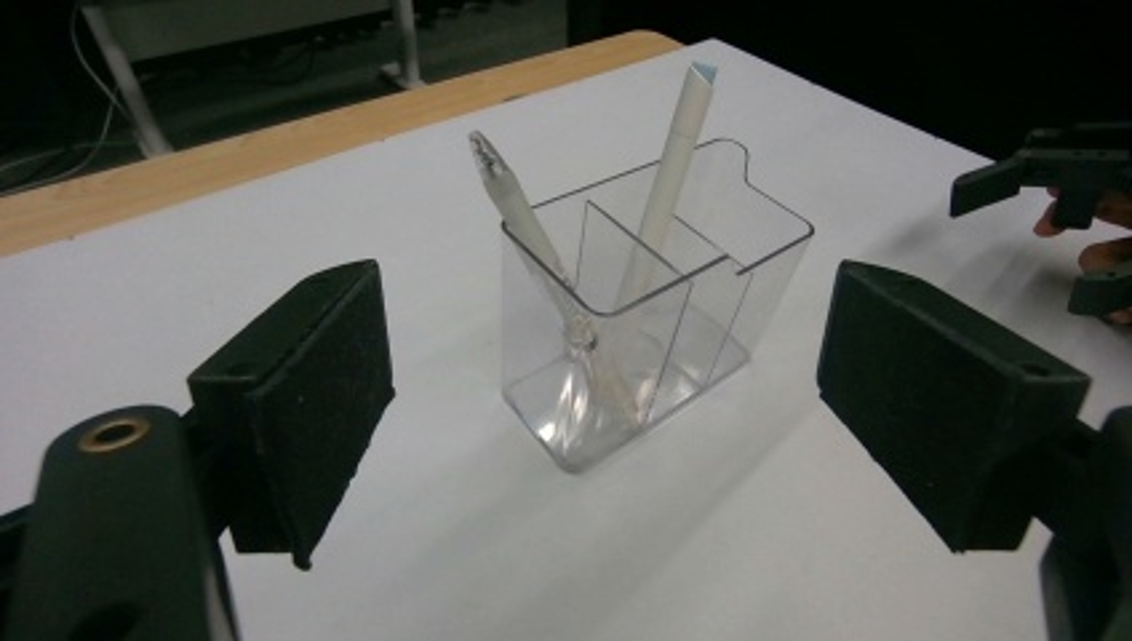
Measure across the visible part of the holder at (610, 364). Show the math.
Actual span ≈ 14.8 cm
Opposite edges: (503, 377), (770, 199)
Span in pixels = √((770 - 503)² + (377 - 199)²) = 321 px
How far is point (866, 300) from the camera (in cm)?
9.4
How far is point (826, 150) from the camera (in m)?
0.485
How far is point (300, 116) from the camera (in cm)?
181.6
